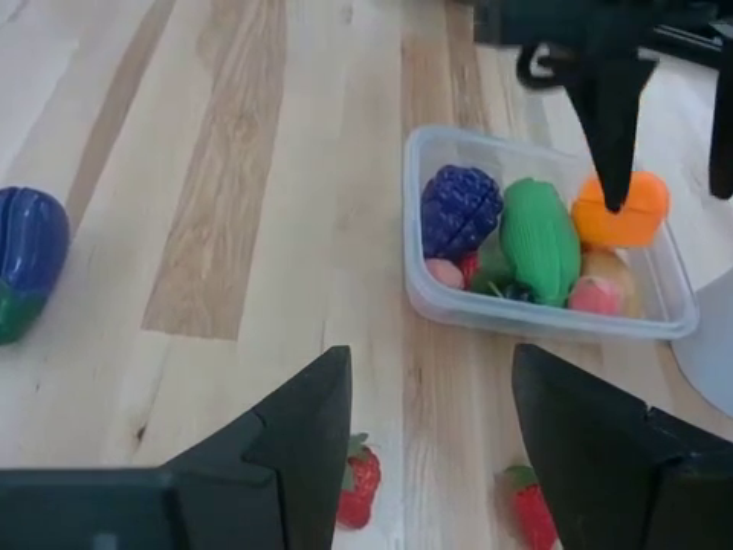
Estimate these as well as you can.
- Seen from the reverse side of a transparent slide of this photo, which side of the strawberry at (362, 468) is the eggplant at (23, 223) on: left or right? Return JSON.
- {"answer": "right"}
- With the gripper at the image centre, which of its sides is more likely to bump the eggplant, left or right? Return JSON.
- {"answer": "left"}
